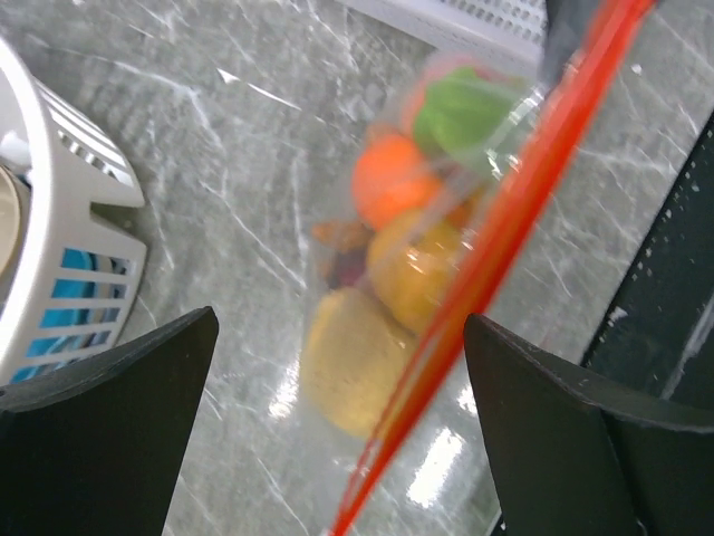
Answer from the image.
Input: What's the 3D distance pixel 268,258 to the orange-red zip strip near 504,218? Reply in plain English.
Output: Estimated: 30.6 centimetres.
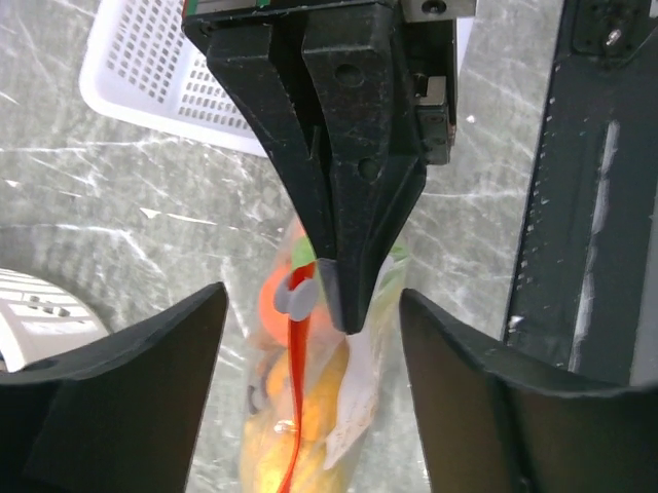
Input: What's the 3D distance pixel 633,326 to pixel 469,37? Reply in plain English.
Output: Estimated: 34.9 centimetres.
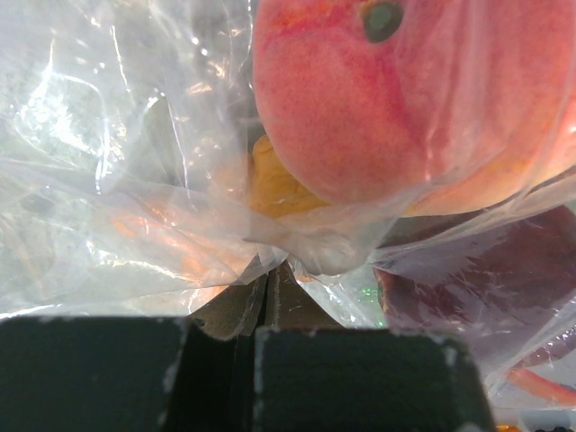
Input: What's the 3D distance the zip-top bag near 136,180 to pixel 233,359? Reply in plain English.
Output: Estimated: 13.3 centimetres.
